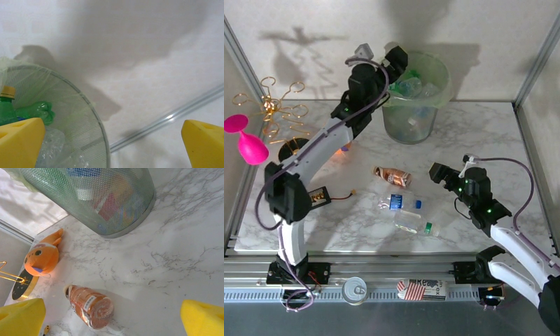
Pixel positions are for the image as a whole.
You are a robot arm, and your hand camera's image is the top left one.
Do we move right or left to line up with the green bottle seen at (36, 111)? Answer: Confirmed: left.
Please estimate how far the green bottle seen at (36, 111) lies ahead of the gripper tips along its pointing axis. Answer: That'd be 17.1 centimetres.
